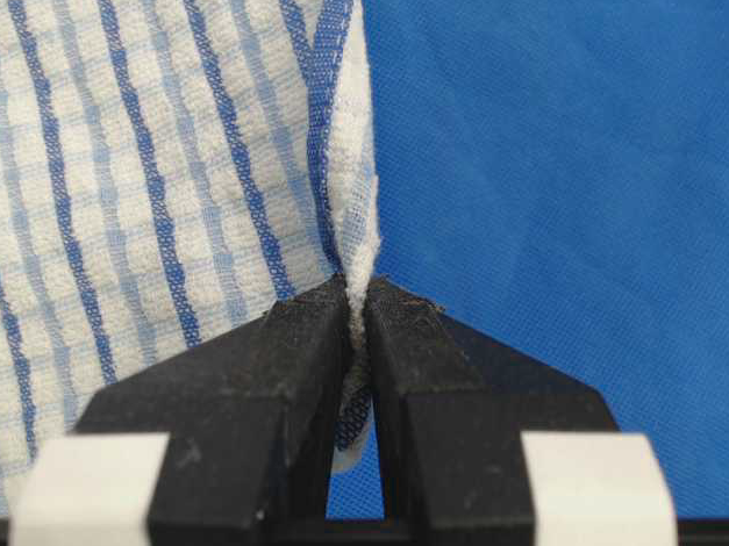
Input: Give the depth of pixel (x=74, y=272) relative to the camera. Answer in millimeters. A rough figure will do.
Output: 200 mm
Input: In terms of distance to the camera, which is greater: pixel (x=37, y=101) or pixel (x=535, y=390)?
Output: pixel (x=37, y=101)
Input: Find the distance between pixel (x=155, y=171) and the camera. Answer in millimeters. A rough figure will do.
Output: 203 mm
